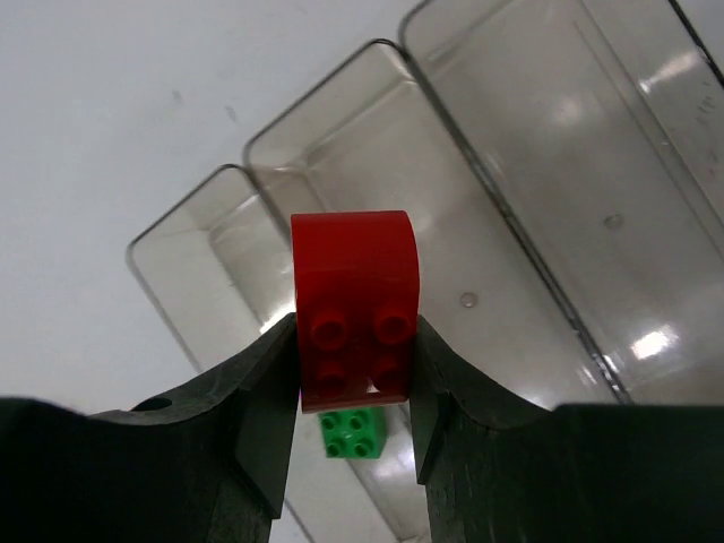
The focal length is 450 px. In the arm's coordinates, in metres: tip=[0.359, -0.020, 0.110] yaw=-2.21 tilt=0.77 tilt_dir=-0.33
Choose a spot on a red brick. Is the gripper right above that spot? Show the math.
Red brick: at (353, 303)
Spot straight below the gripper: (354, 325)
Offset right in the image: about 0.008 m
Offset up in the image: about 0.013 m
Image right, in the arm's axes = (cos(yaw), sin(yaw)) = (cos(-2.21), sin(-2.21)) = (-0.597, -0.803)
Image up, in the arm's axes = (-sin(yaw), cos(yaw)) = (0.803, -0.597)
Move = offset right * image right + offset up * image up = 0.008 * (-0.597, -0.803) + 0.013 * (0.803, -0.597) = (0.006, -0.014) m
New position = tip + move = (0.359, -0.020) + (0.006, -0.014) = (0.365, -0.034) m
Distance to move = sqrt(0.006^2 + (-0.014)^2) = 0.015 m
Lined up (within 0.02 m)? 0.015 < 0.02, so yes
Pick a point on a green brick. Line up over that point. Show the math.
Green brick: at (358, 432)
Spot straight below the gripper: (354, 325)
Offset right in the image: about -0.025 m
Offset up in the image: about -0.082 m
Image right, in the arm's axes = (cos(yaw), sin(yaw)) = (cos(-2.21), sin(-2.21)) = (-0.597, -0.803)
Image up, in the arm's axes = (-sin(yaw), cos(yaw)) = (0.803, -0.597)
Move = offset right * image right + offset up * image up = -0.025 * (-0.597, -0.803) + (-0.082) * (0.803, -0.597) = (-0.051, 0.069) m
New position = tip + move = (0.359, -0.020) + (-0.051, 0.069) = (0.308, 0.049) m
Distance to move = sqrt((-0.051)^2 + 0.069^2) = 0.086 m
Lined up already (within 0.02 m)? 0.086 >= 0.02, so no
